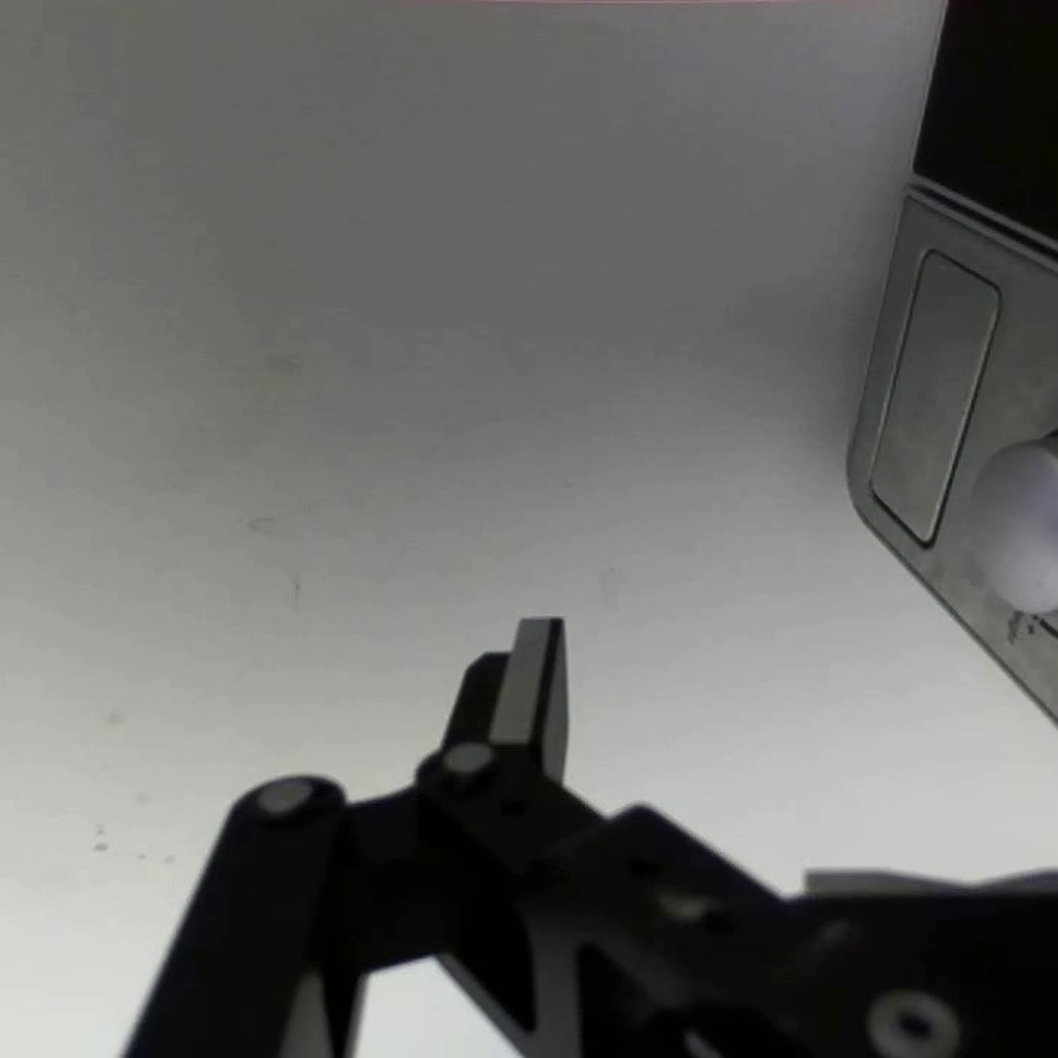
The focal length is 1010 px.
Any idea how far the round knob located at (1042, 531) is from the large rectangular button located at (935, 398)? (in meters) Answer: Close to 0.05 m.
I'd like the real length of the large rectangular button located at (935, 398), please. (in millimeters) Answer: Around 58 mm long.
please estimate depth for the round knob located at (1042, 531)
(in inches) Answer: 7 in, roughly.
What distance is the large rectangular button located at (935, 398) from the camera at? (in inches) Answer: I'd estimate 8 in.
